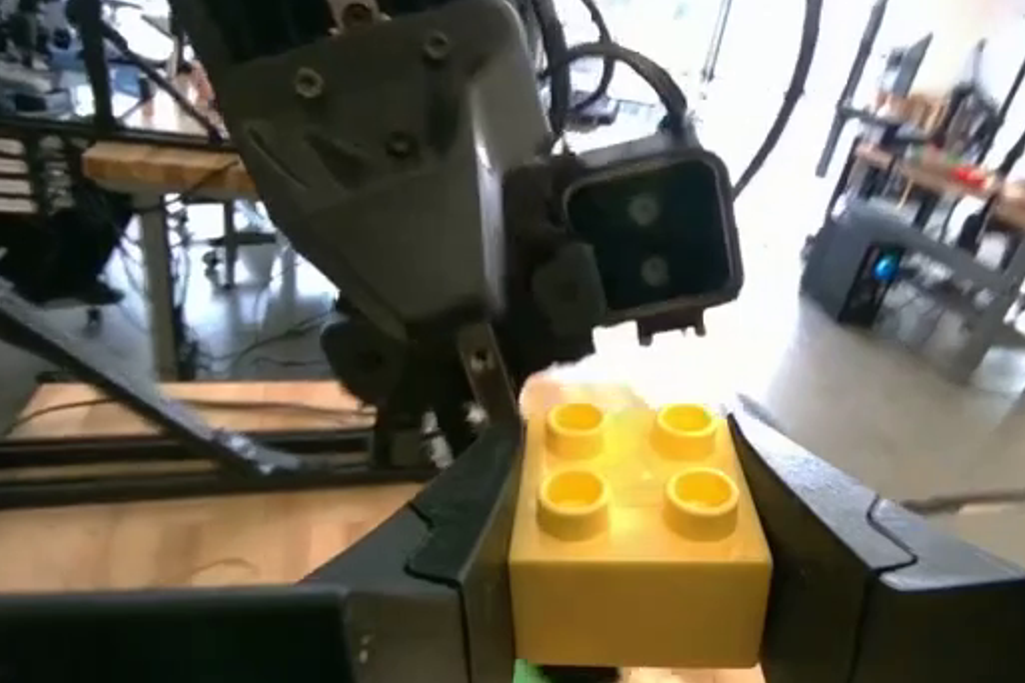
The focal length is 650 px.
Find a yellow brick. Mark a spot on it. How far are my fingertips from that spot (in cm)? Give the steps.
Where the fingertips would meet: at (635, 455), depth ~ 10.9 cm
Yellow brick: at (640, 556), depth ~ 7.8 cm
Ahead = object depth - fingertip depth = 7.8 - 10.9 = -3.1 cm
Right of the fingertips ~ -0.2 cm
Down from the fingertips ~ 0.7 cm
Total distance = sqrt(ahead**2 + right**2 + down**2) = sqrt((-3.1)**2 + (-0.2)**2 + 0.7**2) = 3.2 cm
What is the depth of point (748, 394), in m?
2.81
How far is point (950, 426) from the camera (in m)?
2.88
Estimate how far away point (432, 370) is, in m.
0.17
